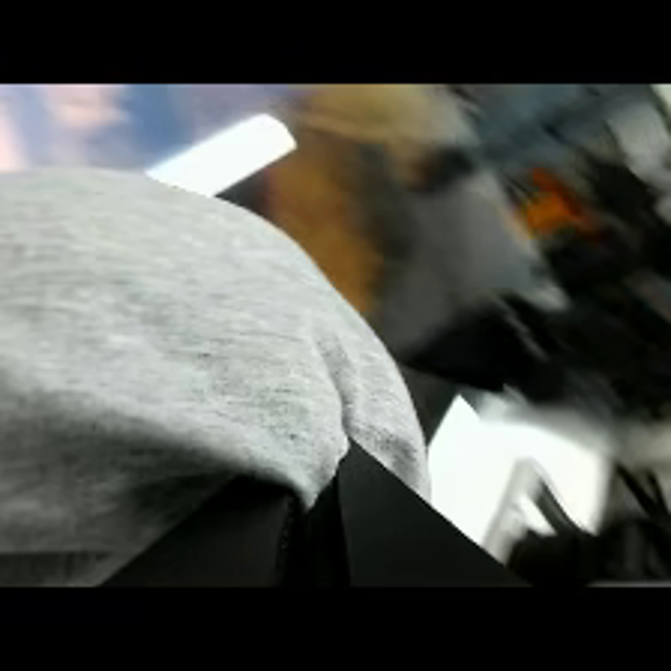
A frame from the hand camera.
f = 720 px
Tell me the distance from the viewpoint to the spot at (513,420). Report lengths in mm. ~912 millimeters.
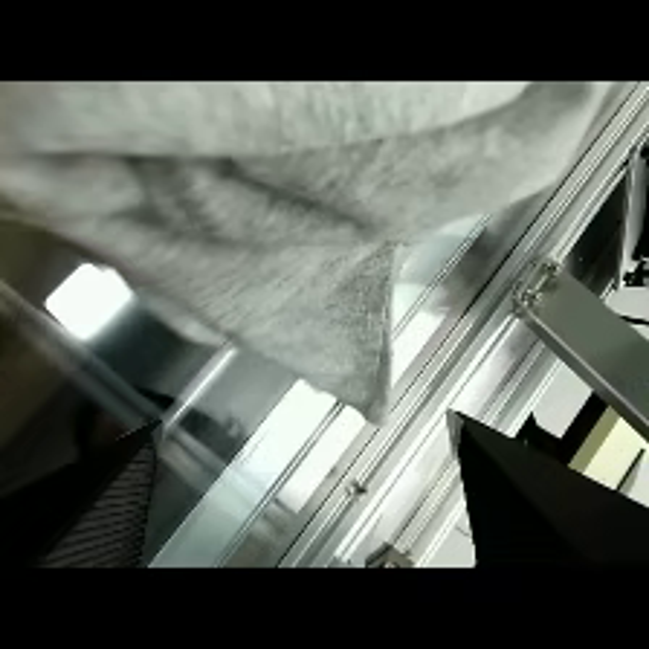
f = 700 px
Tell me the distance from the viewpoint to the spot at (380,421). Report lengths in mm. ~343 millimeters.
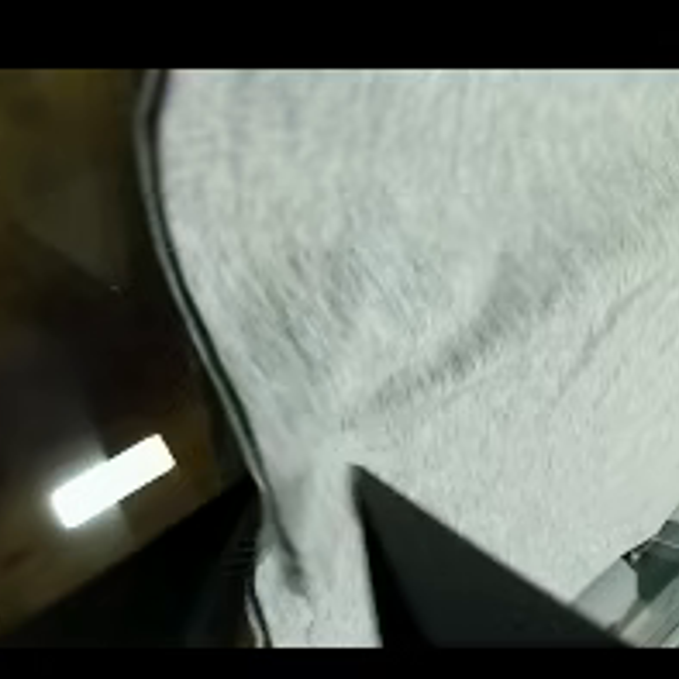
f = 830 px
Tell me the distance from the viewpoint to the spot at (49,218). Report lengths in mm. ~136 millimeters.
